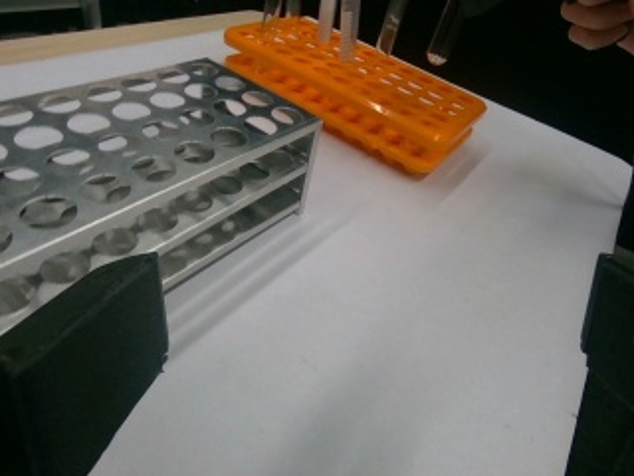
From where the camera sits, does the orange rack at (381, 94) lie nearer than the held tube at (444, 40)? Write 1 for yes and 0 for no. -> 0
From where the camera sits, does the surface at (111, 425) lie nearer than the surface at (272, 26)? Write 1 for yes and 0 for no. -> 1
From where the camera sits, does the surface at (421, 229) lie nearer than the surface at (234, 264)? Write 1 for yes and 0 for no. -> 0
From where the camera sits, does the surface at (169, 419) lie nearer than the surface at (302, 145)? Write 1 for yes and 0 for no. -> 1
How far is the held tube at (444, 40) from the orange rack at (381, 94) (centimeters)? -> The direct distance between the held tube at (444, 40) and the orange rack at (381, 94) works out to 8.7 cm.
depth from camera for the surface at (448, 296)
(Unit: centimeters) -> From the viewpoint of this photo, the surface at (448, 296) is 27.9 cm away.
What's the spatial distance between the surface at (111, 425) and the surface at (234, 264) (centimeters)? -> The 3D distance between the surface at (111, 425) and the surface at (234, 264) comes to 19.3 cm.
